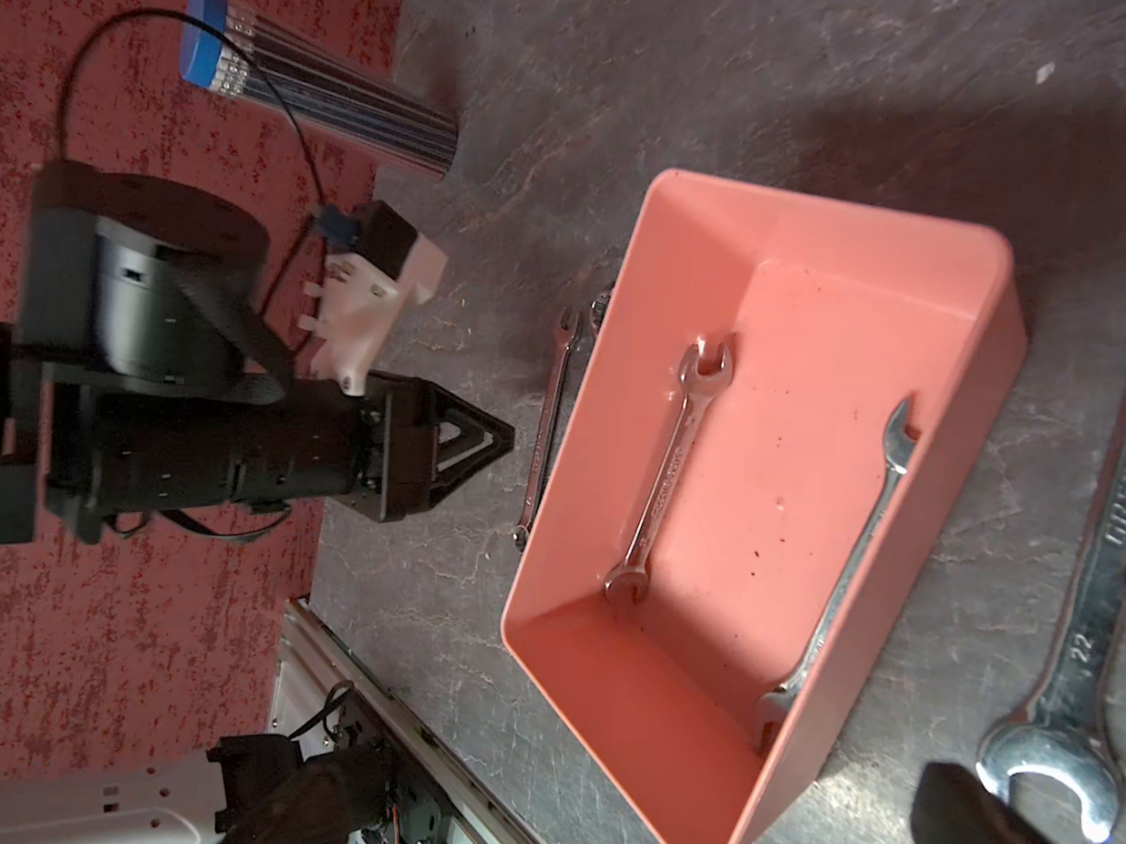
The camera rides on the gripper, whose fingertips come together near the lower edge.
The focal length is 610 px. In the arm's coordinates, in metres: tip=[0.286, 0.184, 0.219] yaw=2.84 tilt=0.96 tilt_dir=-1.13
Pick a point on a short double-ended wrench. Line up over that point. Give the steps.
Short double-ended wrench: at (670, 470)
Spot straight below the gripper: (993, 669)
Error right in the image ≈ -0.148 m
Error up in the image ≈ 0.088 m
Image right, in the arm's axes = (cos(yaw), sin(yaw)) = (cos(2.84), sin(2.84)) = (-0.955, 0.297)
Image up, in the arm's axes = (-sin(yaw), cos(yaw)) = (-0.297, -0.955)
Move = error right · image right + error up · image up = -0.148 · (-0.955, 0.297) + 0.088 · (-0.297, -0.955) = (0.115, -0.128) m
New position = tip + move = (0.286, 0.184) + (0.115, -0.128) = (0.401, 0.056) m
Distance to move = √(0.115² + (-0.128)²) = 0.172 m
Lined up to begin with (within 0.02 m)? 0.172 ≥ 0.02, so no
